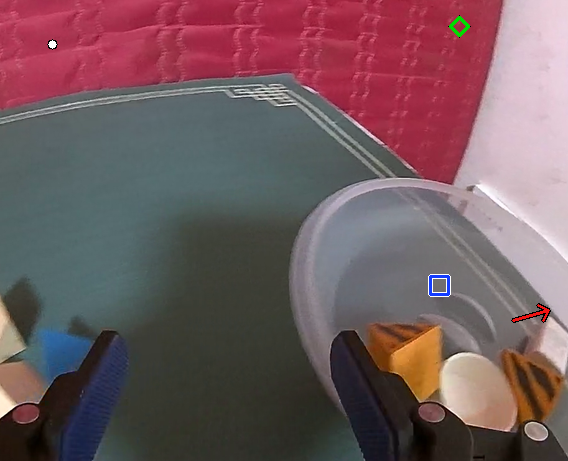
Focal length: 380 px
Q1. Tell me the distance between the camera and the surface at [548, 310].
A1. 24.4cm

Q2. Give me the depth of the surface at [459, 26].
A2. 59.3cm

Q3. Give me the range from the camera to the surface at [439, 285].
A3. 24.6cm

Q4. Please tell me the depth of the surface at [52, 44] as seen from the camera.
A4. 34.2cm

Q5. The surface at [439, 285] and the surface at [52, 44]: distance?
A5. 45.3cm

